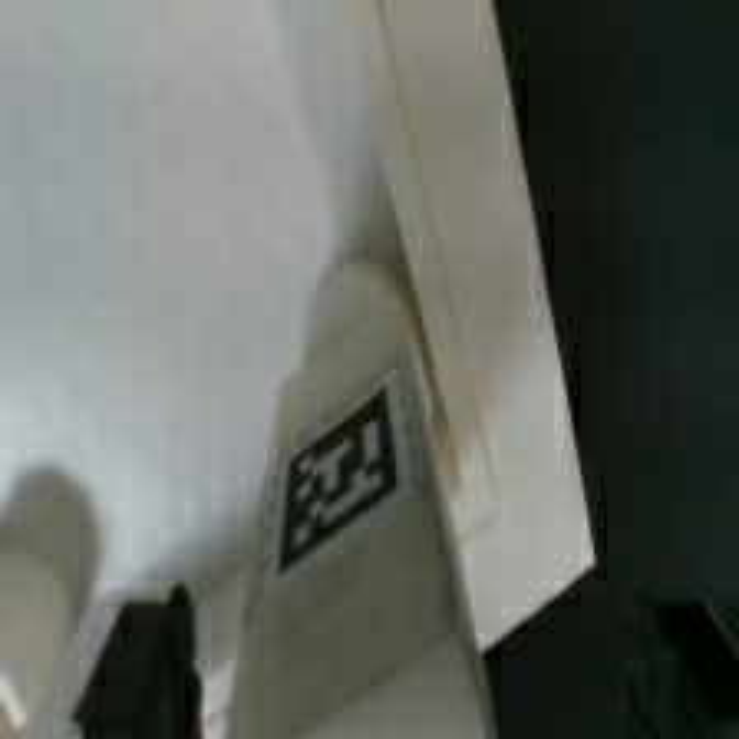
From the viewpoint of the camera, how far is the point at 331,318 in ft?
0.43

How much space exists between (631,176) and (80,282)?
0.15 meters

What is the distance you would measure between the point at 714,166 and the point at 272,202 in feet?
0.40

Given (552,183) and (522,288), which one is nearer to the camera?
(522,288)

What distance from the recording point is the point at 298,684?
0.208 feet

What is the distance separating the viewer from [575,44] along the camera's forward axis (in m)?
0.14

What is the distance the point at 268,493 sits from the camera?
96 millimetres

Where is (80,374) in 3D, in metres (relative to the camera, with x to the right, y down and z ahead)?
(-0.080, 0.002, 0.142)

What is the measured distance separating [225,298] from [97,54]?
0.144 feet

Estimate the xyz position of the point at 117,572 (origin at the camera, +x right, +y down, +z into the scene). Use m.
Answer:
(-0.077, 0.035, 0.157)

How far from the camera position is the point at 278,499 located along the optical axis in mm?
93

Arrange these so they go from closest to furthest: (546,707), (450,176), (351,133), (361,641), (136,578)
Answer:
1. (361,641)
2. (450,176)
3. (351,133)
4. (136,578)
5. (546,707)

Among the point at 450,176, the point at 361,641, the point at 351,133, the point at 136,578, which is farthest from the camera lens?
the point at 136,578

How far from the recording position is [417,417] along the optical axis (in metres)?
0.08

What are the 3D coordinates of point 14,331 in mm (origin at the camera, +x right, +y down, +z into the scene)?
(-95, -5, 138)

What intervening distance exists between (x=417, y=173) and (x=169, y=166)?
0.06m

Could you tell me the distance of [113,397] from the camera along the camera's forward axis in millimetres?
144

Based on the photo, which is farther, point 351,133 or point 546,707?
point 546,707

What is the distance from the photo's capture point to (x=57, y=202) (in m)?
0.13

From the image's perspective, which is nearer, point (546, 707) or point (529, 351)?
point (529, 351)

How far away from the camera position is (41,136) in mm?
128

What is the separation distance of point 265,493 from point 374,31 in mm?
55

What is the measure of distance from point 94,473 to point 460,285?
10.8 cm
